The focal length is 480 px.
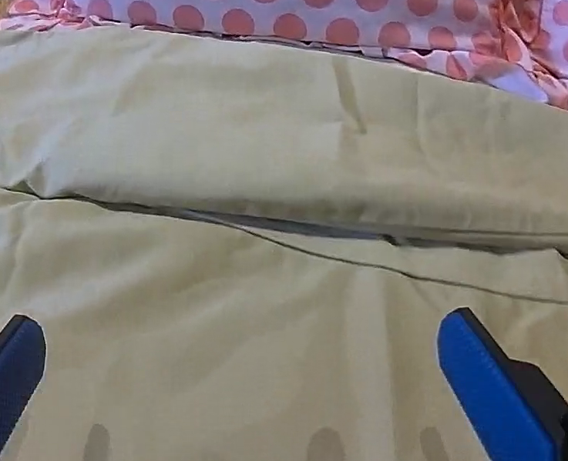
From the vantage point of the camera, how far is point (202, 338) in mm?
166

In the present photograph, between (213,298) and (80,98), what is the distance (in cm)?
17.0

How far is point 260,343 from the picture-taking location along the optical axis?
0.168 metres

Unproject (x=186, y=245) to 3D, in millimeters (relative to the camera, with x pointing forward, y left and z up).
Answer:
(192, 40, -6)

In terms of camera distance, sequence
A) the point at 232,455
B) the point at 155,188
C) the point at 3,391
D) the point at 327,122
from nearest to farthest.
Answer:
the point at 3,391 → the point at 232,455 → the point at 155,188 → the point at 327,122

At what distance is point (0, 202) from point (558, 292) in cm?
25.9

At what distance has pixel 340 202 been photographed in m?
0.203

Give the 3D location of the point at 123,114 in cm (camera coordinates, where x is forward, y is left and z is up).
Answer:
(25.4, 9.1, 6.6)

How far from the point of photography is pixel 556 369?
16.8 centimetres

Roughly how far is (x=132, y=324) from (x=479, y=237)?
0.157 m

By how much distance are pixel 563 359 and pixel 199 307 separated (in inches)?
6.01

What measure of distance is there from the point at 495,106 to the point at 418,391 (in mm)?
216

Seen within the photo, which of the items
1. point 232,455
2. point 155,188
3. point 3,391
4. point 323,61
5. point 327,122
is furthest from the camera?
point 323,61

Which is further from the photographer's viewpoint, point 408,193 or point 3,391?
point 408,193

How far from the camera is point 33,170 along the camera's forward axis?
19.7 centimetres

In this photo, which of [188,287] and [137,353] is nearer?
[137,353]

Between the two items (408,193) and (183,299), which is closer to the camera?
(183,299)

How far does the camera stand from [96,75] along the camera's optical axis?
289 millimetres

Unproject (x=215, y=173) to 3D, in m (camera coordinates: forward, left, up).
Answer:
(0.204, 0.030, 0.025)

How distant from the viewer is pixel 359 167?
0.239m

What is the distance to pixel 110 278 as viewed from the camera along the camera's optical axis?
17.3 centimetres

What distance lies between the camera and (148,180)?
0.651 ft

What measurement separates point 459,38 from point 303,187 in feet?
0.859
